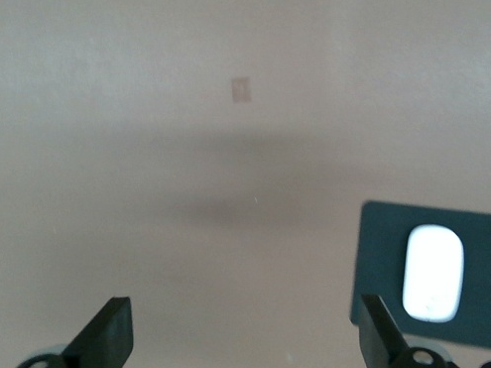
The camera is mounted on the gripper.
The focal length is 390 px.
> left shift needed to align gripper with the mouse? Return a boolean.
false
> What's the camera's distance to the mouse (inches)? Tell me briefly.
Measured from the camera, the mouse is 17.1 in away.
